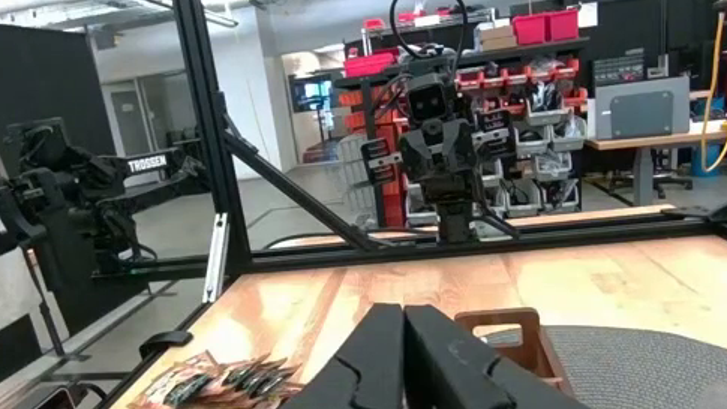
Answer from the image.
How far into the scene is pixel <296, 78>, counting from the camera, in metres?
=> 4.631
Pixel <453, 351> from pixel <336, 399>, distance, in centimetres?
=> 2.4
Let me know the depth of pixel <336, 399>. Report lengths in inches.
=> 2.5
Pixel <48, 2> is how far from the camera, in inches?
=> 167.7
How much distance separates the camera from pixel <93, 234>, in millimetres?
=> 836
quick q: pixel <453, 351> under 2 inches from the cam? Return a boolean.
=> false
